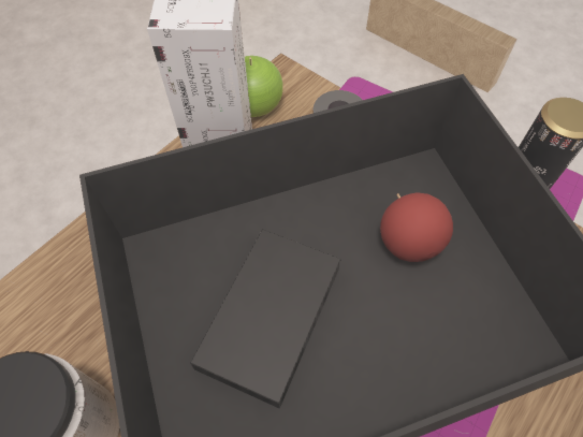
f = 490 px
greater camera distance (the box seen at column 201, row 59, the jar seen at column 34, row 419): The box
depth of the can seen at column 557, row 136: 47.1 centimeters
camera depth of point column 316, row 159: 55.5 centimeters
